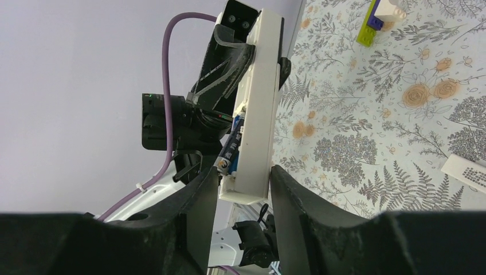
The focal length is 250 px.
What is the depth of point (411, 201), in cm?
37.5
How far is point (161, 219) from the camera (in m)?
0.071
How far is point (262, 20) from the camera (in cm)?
19.1
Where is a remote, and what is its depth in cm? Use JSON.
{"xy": [459, 167], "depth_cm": 32.6}
